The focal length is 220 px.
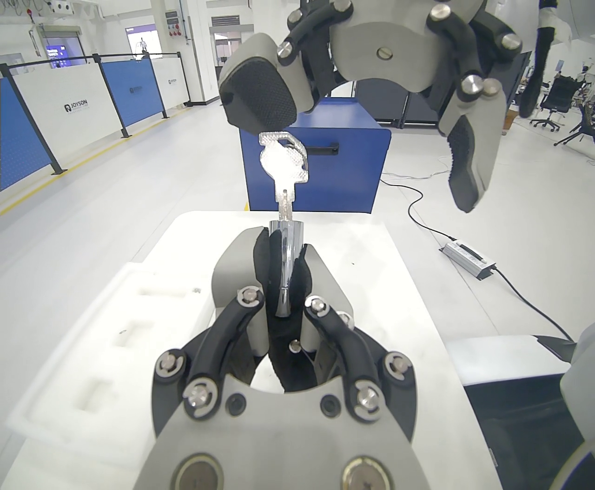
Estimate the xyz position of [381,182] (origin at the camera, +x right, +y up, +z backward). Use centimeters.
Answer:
(97.4, 67.5, -222.6)

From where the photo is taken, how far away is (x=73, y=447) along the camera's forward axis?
0.723 feet

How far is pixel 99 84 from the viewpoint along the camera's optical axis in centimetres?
305.1

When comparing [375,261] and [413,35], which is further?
[375,261]

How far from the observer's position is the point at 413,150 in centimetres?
292.3

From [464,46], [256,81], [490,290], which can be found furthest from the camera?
[490,290]

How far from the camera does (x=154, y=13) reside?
13.182ft

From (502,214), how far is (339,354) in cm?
246.0

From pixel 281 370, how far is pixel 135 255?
162.2 cm

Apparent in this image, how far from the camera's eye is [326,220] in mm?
633

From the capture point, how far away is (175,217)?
175.0 centimetres

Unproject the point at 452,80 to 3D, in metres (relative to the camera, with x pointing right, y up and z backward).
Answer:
(0.075, 0.076, -0.093)

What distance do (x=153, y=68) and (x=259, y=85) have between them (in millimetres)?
5779

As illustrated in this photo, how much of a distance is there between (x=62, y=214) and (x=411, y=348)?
2.691m

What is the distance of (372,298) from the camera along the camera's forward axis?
42.6cm

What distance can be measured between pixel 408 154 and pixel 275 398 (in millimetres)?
3407

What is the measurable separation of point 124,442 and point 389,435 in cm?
32.0

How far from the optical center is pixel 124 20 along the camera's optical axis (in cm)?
411.5

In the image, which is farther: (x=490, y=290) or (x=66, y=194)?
(x=66, y=194)

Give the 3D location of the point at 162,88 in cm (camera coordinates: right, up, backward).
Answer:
(-254.1, 332.1, -441.1)

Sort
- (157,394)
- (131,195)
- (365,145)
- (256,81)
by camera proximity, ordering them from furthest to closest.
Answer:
(131,195)
(365,145)
(256,81)
(157,394)

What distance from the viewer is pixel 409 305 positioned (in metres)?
0.411

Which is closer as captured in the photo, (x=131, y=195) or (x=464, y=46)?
(x=464, y=46)
